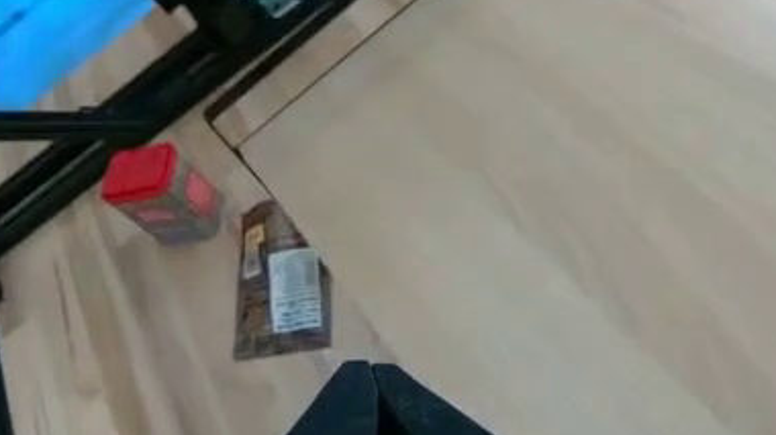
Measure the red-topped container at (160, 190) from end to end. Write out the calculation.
True size: about 10.2 cm
Edges: (114, 155), (217, 230)
Apparent size = sqrt((217 - 114)^2 + (230 - 155)^2) = 127 px
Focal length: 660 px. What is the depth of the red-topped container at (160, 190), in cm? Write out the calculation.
Distance from the camera = focal length * true size / apparent size = 660 * 10.2 / 127 = 53.0 cm
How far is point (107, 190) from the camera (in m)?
0.527
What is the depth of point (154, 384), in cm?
52.8
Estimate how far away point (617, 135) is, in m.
0.289
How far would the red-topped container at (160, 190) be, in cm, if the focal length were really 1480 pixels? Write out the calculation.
Distance from the camera = focal length * true size / apparent size = 1480 * 10.2 / 127 = 118.9 cm
